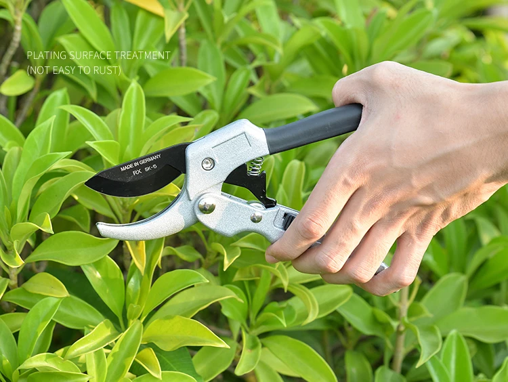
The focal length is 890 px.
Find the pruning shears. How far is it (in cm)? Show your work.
Pixel: (215, 171)
Endpoints: (97, 223), (355, 128)
Size in pixels = sqrt((355 - 97)^2 + (223 - 128)^2) = 275 px
True size ≈ 17.0 cm
Depth = focal length * true size / size in pixels = 890 * 17.0 / 275 = 55.0 cm
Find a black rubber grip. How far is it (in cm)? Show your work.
Pixel: (314, 128)
Endpoints: (267, 143), (361, 113)
Size in pixels = sqrt((361 - 267)^2 + (143 - 113)^2) = 99 px
True size ≈ 6.1 cm
Depth = focal length * true size / size in pixels = 890 * 6.1 / 99 = 54.8 cm
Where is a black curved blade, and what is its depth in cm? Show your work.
Pixel: (141, 174)
Endpoints: (90, 187), (183, 159)
Size in pixels = sqrt((183 - 90)^2 + (187 - 159)^2) = 97 px
True size ≈ 6.0 cm
Depth = focal length * true size / size in pixels = 890 * 6.0 / 97 = 55.1 cm
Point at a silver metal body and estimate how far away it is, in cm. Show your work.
Pixel: (210, 194)
Endpoints: (109, 237), (267, 154)
Size in pixels = sqrt((267 - 109)^2 + (237 - 154)^2) = 178 px
True size ≈ 11.0 cm
Depth = focal length * true size / size in pixels = 890 * 11.0 / 178 = 55.0 cm
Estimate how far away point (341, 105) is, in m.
0.572
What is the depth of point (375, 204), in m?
0.539
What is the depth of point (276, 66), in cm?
77.8
